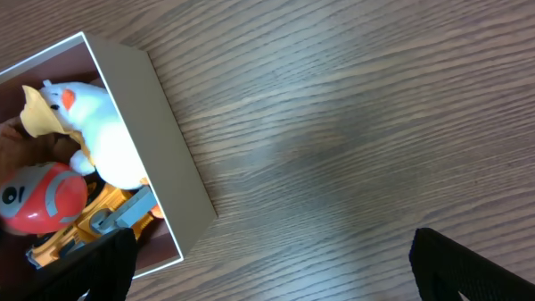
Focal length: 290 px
Q1. What is the depth gap between the gripper fingertips and the container at (166, 140), along the approach direction only?
(A) 34 cm
(B) 17 cm
(C) 9 cm
(D) 4 cm
A1. (B)

Q2. Must the jaws be moved left so they line up with the container at (166, 140)?
(A) Yes
(B) No
A2. (A)

